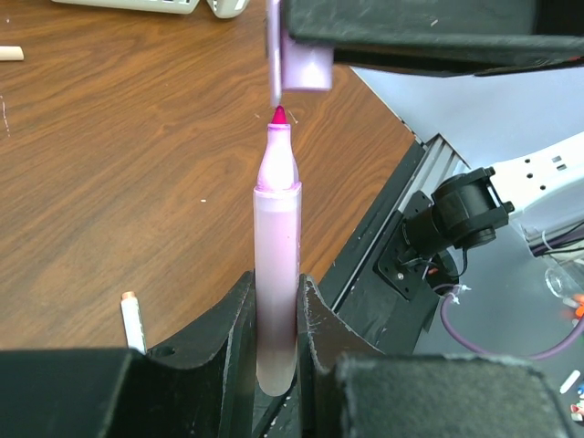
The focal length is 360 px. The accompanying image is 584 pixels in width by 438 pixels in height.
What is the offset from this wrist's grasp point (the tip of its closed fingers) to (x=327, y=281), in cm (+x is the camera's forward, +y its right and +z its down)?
(28.3, 4.4, 4.8)

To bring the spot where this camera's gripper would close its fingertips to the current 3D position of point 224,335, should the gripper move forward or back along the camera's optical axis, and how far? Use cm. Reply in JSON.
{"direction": "back", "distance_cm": 6.5}

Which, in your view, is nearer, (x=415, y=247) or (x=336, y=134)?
(x=415, y=247)

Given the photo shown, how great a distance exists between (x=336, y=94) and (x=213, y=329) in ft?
1.91

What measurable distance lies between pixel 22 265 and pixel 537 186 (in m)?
0.51

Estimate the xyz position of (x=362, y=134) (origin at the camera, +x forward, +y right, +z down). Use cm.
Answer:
(59.9, 10.9, -14.7)

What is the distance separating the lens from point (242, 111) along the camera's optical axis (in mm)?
478

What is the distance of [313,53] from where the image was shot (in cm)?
9.6

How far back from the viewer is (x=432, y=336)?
0.47m

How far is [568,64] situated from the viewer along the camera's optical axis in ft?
0.33

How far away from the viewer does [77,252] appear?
30.6cm

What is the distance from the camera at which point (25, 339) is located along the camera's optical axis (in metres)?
0.26

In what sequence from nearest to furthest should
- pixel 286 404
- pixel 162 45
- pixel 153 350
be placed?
pixel 153 350 → pixel 286 404 → pixel 162 45

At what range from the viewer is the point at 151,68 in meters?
0.43

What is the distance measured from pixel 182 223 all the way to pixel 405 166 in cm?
41.5

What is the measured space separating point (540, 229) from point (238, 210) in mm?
634

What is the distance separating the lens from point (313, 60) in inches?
3.80

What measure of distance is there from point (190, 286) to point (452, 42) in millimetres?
309

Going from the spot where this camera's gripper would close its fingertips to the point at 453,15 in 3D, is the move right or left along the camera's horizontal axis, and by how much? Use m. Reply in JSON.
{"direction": "right", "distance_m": 0.051}

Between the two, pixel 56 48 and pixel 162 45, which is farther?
pixel 162 45

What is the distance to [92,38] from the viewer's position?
405 mm

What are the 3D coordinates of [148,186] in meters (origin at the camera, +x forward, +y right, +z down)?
(0.365, -0.154, -0.036)

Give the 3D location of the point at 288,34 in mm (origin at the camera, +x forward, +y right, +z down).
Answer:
(90, -2, -48)

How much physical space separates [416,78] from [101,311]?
25.58 inches

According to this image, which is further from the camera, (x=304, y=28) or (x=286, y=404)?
(x=286, y=404)

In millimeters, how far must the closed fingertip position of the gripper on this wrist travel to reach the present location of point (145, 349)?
208

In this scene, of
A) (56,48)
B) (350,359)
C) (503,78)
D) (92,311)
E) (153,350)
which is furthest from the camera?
(503,78)
